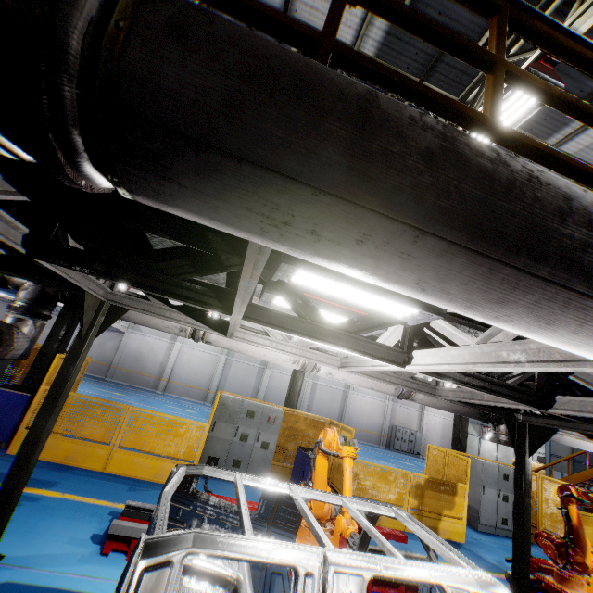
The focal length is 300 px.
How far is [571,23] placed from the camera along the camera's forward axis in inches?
151

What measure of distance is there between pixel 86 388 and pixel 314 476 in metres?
17.2

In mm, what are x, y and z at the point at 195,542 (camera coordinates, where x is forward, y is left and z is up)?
(1887, 640, -1565)

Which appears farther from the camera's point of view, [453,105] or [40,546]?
[40,546]

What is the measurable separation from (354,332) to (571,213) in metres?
2.64

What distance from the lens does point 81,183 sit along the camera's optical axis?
0.77 m

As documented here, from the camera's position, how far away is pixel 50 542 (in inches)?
166

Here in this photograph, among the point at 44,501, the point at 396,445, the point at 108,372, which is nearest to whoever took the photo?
the point at 44,501

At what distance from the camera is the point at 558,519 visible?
32.7ft

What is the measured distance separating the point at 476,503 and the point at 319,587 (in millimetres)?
11685

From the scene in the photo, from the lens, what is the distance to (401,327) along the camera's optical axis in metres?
3.67

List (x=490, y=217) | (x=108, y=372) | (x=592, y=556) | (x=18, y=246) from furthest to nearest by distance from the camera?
1. (x=108, y=372)
2. (x=592, y=556)
3. (x=18, y=246)
4. (x=490, y=217)

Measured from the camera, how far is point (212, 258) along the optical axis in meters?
3.12

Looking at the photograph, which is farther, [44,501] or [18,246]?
[44,501]

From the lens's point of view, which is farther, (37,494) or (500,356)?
(37,494)

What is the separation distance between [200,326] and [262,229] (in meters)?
4.37

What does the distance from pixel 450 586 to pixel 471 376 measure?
2028mm

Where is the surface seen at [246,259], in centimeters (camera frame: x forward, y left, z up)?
(145, 24, 18)

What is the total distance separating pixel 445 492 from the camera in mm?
8828

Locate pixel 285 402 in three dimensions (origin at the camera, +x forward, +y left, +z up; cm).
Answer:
(1119, 40, -400)

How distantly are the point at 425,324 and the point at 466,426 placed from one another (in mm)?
12229

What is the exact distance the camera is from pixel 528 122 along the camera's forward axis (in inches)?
242

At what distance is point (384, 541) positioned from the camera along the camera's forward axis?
2.58 metres
